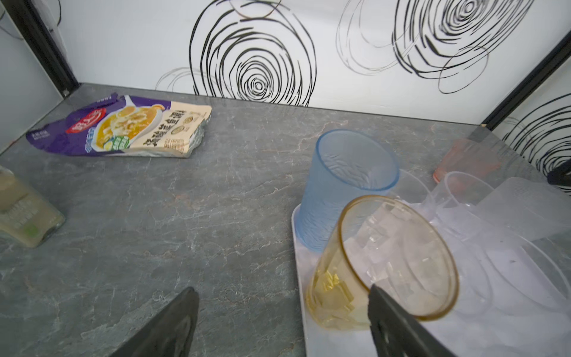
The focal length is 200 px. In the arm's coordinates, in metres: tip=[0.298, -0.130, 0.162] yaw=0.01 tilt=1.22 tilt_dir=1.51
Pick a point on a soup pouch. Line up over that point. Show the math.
Soup pouch: at (125, 125)
Where the gripper would land: (257, 339)
Error right in the picture ~ -0.253 m
Error up in the picture ~ 0.275 m
Picture right, in the arm's axes = (cos(yaw), sin(yaw)) = (cos(0.01), sin(0.01)) = (1.000, 0.010)
Picture up, in the arm's axes = (-sin(yaw), cos(yaw)) = (-0.010, 1.000)
Move = error right * picture right + error up * picture up = -0.253 * (1.000, 0.010) + 0.275 * (-0.010, 1.000) = (-0.256, 0.272) m
Goal = tip + move = (0.298, -0.130) + (-0.256, 0.272) = (0.042, 0.142) m
Length of the move = sqrt((-0.256)**2 + 0.272**2) = 0.374 m
Already lined up (within 0.02 m)? 0.374 >= 0.02, so no
